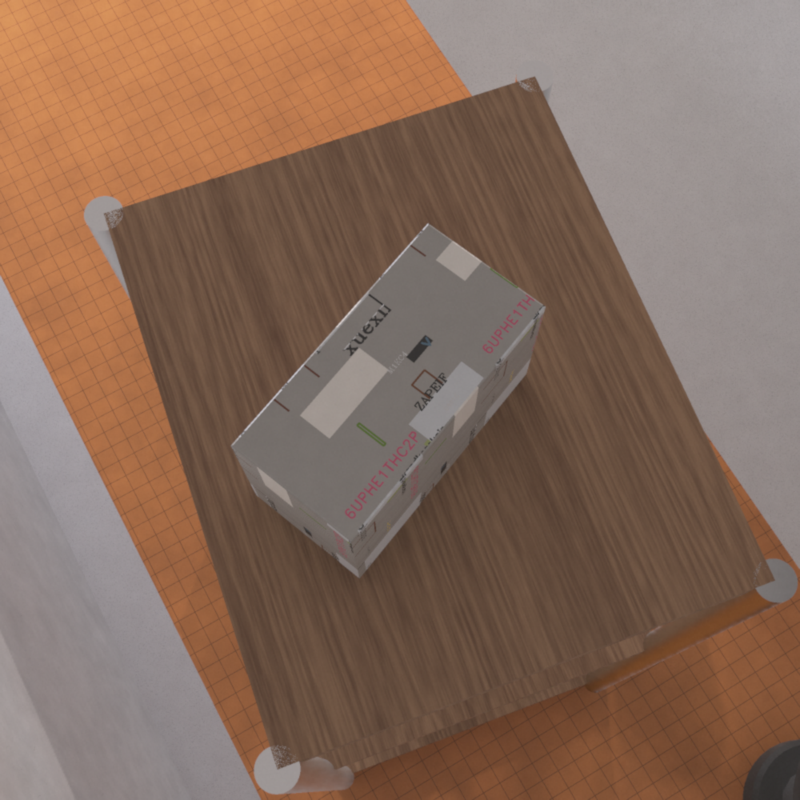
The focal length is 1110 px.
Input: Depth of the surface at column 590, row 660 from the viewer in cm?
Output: 72.9 cm
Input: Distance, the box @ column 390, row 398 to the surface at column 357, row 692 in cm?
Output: 13.5 cm
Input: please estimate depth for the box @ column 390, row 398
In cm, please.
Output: 44.3 cm
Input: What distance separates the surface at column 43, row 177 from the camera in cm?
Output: 114.9 cm
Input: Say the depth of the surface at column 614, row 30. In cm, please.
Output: 201.2 cm
